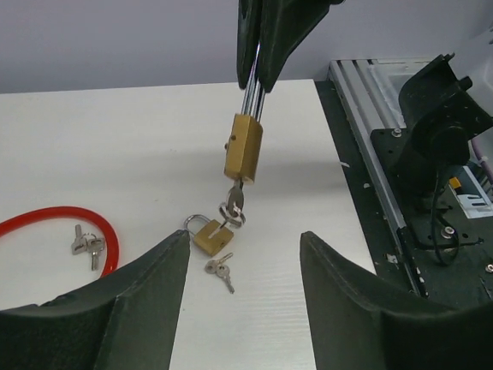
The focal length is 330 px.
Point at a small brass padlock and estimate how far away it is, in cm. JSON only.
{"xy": [213, 235], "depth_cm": 37.4}
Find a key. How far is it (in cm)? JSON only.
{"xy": [96, 244], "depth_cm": 37.8}
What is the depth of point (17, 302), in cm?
33.8
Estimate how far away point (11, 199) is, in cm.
42.7
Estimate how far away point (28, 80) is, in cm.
62.1
